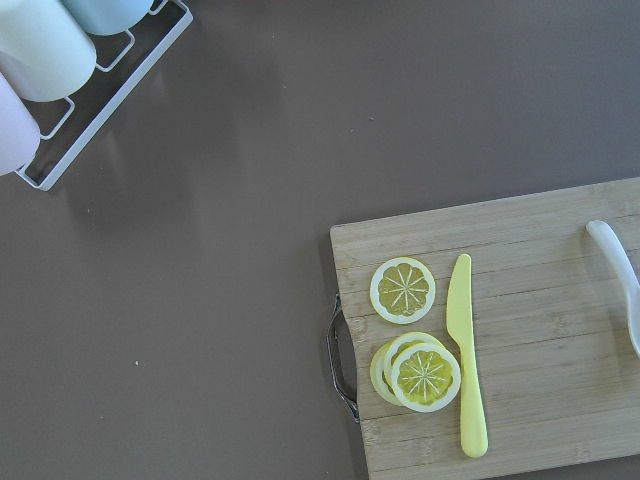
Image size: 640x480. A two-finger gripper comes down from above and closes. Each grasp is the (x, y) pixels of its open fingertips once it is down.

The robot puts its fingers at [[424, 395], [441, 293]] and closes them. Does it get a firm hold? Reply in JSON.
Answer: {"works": false, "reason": "finger_hits_object"}

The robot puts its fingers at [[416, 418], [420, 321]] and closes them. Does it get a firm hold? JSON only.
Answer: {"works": true}

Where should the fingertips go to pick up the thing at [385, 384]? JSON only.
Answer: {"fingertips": [[396, 326], [437, 416]]}

